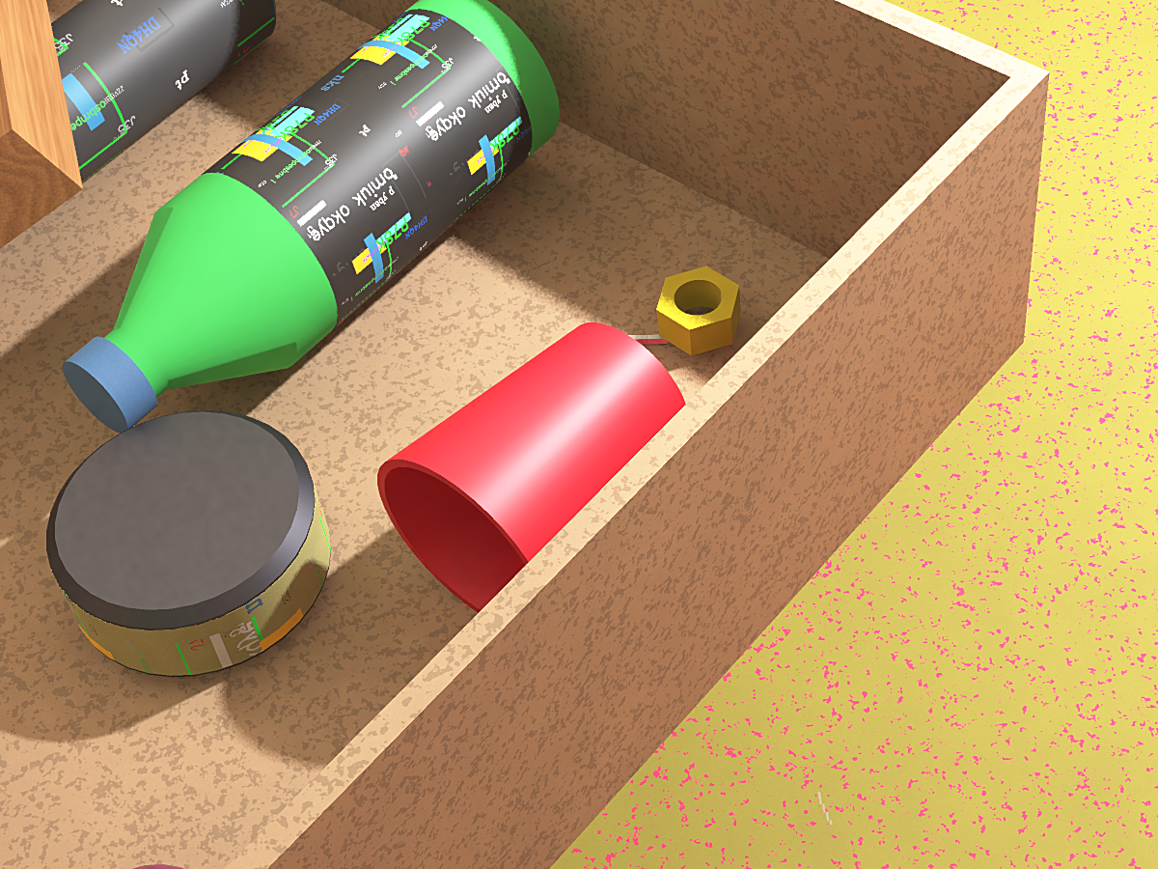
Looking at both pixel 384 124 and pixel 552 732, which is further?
pixel 384 124

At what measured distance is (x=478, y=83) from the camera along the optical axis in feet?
2.36

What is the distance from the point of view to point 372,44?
0.73 m

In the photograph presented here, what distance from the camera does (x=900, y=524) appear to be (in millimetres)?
665

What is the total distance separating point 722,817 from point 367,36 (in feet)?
1.24

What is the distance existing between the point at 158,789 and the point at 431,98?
0.25 metres

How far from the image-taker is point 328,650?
25.73 inches

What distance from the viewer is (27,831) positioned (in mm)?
623

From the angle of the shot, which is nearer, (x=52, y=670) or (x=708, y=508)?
(x=708, y=508)

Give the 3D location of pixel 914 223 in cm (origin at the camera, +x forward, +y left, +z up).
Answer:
(59.0, -9.5, 5.9)

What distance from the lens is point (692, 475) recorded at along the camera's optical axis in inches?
21.80

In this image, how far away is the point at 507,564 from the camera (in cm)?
66.1

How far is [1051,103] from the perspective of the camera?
780 millimetres

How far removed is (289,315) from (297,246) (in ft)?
0.07

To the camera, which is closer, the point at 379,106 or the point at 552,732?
the point at 552,732

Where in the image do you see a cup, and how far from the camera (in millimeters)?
[525,458], 611 millimeters

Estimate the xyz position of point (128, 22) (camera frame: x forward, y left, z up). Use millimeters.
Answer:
(780, 168, 153)

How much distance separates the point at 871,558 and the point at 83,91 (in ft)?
1.11

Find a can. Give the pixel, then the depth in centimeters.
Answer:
(189, 543), 64.1 centimeters
